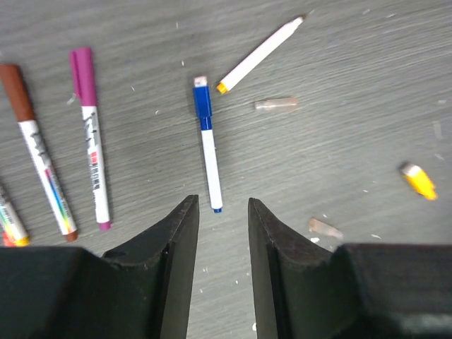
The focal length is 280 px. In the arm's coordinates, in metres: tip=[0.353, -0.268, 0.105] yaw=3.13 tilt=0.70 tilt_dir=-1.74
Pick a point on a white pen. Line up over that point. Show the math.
White pen: pixel (286, 31)
Where the gripper would land: (210, 172)
Error right in the picture ≈ 0.059 m
Error up in the picture ≈ 0.111 m
Picture right, in the arm's axes = (cos(yaw), sin(yaw)) = (cos(3.13), sin(3.13)) = (-1.000, 0.012)
Picture up, in the arm's axes = (-sin(yaw), cos(yaw)) = (-0.012, -1.000)
Move = error right × picture right + error up × picture up = 0.059 × (-1.000, 0.012) + 0.111 × (-0.012, -1.000) = (-0.060, -0.110) m
Goal = tip + move = (0.353, -0.268) + (-0.060, -0.110) = (0.293, -0.378) m
Length of the move = √((-0.060)² + (-0.110)²) = 0.125 m
Lined up before moving (within 0.02 m)? 0.125 ≥ 0.02, so no
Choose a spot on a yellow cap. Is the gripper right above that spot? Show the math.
Yellow cap: pixel (222, 88)
Where the gripper would land: (210, 172)
Error right in the picture ≈ 0.009 m
Error up in the picture ≈ 0.066 m
Picture right, in the arm's axes = (cos(yaw), sin(yaw)) = (cos(3.13), sin(3.13)) = (-1.000, 0.012)
Picture up, in the arm's axes = (-sin(yaw), cos(yaw)) = (-0.012, -1.000)
Move = error right × picture right + error up × picture up = 0.009 × (-1.000, 0.012) + 0.066 × (-0.012, -1.000) = (-0.010, -0.066) m
Goal = tip + move = (0.353, -0.268) + (-0.010, -0.066) = (0.343, -0.334) m
Length of the move = √((-0.010)² + (-0.066)²) = 0.067 m
Lined up (within 0.02 m)? 0.067 ≥ 0.02, so no
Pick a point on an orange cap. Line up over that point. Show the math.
Orange cap: pixel (10, 72)
Where the gripper would land: (210, 172)
Error right in the picture ≈ -0.140 m
Error up in the picture ≈ 0.073 m
Picture right, in the arm's axes = (cos(yaw), sin(yaw)) = (cos(3.13), sin(3.13)) = (-1.000, 0.012)
Picture up, in the arm's axes = (-sin(yaw), cos(yaw)) = (-0.012, -1.000)
Move = error right × picture right + error up × picture up = -0.140 × (-1.000, 0.012) + 0.073 × (-0.012, -1.000) = (0.139, -0.075) m
Goal = tip + move = (0.353, -0.268) + (0.139, -0.075) = (0.492, -0.343) m
Length of the move = √(0.139² + (-0.075)²) = 0.158 m
Lined up before moving (within 0.02 m)? 0.158 ≥ 0.02, so no
